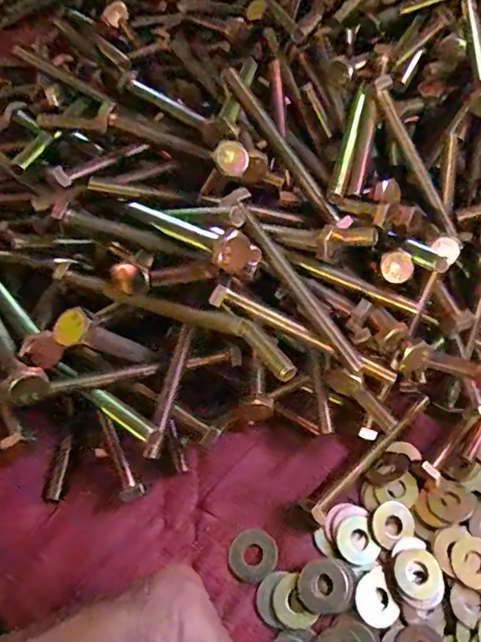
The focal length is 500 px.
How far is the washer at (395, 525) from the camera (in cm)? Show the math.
Opposite edges: (390, 500), (390, 549)
Physical size: about 2.7 cm
Apparent size = 549 - 500 = 49 px
Distance = focal length * physical size / apparent size = 500 * 2.7 / 49 = 27.6 cm
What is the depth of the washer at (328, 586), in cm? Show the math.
Opposite edges: (296, 586), (353, 586)
Physical size: about 2.9 cm
Apparent size = 353 - 296 = 57 px
Distance = focal length * physical size / apparent size = 500 * 2.9 / 57 = 25.4 cm
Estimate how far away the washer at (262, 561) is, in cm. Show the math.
Opposite edges: (252, 528), (252, 583)
Physical size: about 2.9 cm
Apparent size = 583 - 528 = 55 px
Distance = focal length * physical size / apparent size = 500 * 2.9 / 55 = 26.4 cm
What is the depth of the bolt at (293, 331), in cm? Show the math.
Opposite edges: (212, 292), (397, 376)
Physical size: about 10.1 cm
Apparent size = sqrt((397 - 212)^2 + (376 - 292)^2) = 203 px
Distance = focal length * physical size / apparent size = 500 * 10.1 / 203 = 24.9 cm
